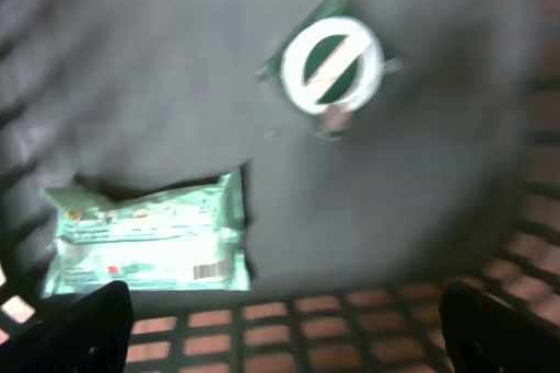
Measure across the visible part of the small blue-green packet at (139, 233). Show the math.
Real span ≈ 11.7 cm
Opposite edges: (55, 236), (243, 230)
Span in pixels = √((243 − 55)² + (236 − 230)²) = 188 px
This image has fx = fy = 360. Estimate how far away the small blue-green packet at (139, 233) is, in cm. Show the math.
Depth = focal length × real span / span in pixels = 360 × 11.7 / 188 = 22.4 cm
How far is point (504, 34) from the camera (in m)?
0.256
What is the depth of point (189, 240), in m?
0.224
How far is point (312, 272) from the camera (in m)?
0.268
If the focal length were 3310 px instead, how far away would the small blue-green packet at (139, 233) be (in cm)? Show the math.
Depth = focal length × real span / span in pixels = 3310 × 11.7 / 188 = 206.0 cm
